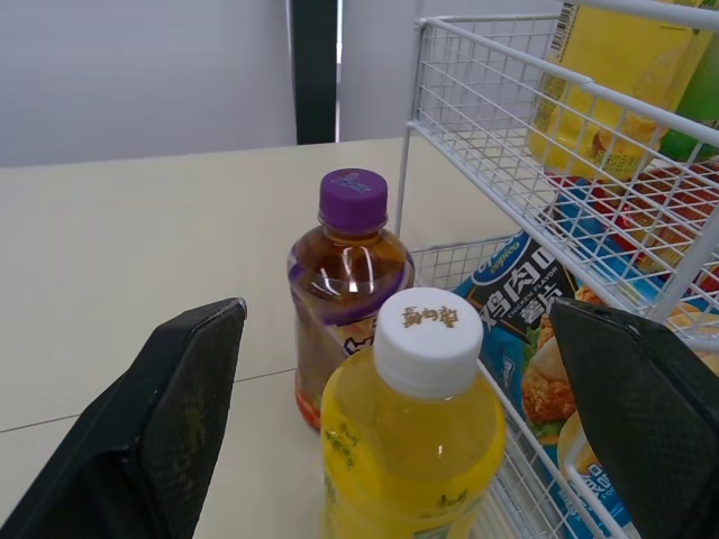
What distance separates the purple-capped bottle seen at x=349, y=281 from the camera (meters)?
0.196 m
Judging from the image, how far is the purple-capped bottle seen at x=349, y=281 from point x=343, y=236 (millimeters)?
20 mm
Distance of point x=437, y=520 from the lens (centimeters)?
13.2 cm
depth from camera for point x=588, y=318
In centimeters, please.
8.7 cm
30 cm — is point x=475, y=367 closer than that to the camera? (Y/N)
Y
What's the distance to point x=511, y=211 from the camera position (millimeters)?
185 mm
